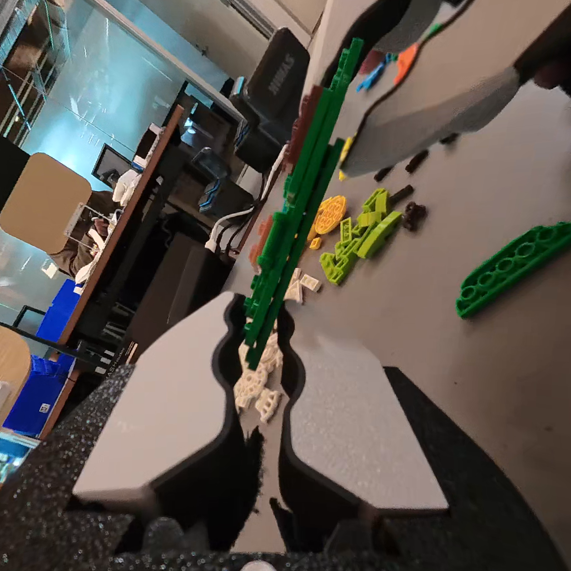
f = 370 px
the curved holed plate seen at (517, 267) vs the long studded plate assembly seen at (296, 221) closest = the long studded plate assembly
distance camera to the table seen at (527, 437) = 11.8 centimeters
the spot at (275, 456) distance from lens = 20.9 centimeters
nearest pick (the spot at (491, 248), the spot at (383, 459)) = the spot at (383, 459)
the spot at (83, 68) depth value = 349.5 centimeters
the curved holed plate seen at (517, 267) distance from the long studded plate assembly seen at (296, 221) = 9.5 centimeters
